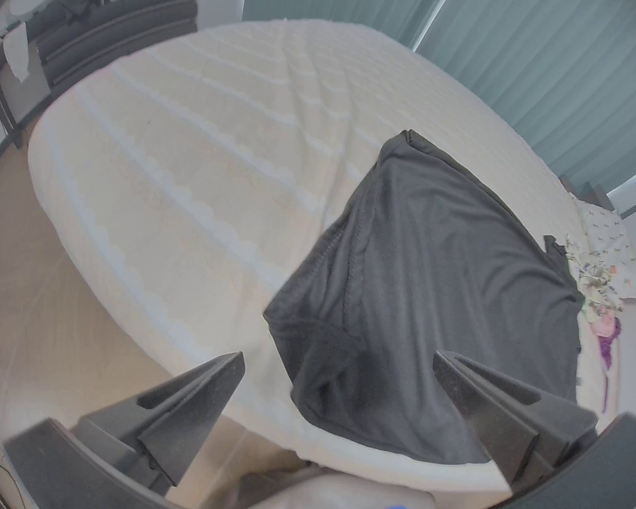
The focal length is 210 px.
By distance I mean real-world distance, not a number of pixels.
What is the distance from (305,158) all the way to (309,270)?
12.8 centimetres

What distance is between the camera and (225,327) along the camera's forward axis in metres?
0.137

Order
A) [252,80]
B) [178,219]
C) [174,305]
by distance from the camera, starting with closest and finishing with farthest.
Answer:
[174,305], [178,219], [252,80]

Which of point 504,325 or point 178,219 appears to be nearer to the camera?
point 178,219

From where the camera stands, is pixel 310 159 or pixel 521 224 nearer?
pixel 310 159

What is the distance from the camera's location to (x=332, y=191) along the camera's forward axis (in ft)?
0.666

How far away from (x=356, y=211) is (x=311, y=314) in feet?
0.345

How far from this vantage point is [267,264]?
16.1 cm

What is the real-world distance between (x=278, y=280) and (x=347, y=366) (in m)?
0.082

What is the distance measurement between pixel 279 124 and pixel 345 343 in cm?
24.7

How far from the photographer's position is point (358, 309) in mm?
156

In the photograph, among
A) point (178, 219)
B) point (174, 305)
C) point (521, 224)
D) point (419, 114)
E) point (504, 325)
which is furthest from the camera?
point (419, 114)

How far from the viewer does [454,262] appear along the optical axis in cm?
20.2

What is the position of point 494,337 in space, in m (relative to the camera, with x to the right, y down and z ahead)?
(0.198, 0.095, 0.178)

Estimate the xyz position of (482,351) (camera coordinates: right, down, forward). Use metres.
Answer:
(0.170, 0.103, 0.167)

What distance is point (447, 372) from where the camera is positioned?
0.232 ft

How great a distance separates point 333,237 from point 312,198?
0.047 metres

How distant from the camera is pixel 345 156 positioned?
231 millimetres

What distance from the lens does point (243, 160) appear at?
0.196m

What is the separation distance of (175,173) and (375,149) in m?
0.236

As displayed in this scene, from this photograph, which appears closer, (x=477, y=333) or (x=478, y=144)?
(x=477, y=333)

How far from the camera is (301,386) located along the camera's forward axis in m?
0.126

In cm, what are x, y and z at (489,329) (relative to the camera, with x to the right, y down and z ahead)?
(19.0, 8.6, 18.0)
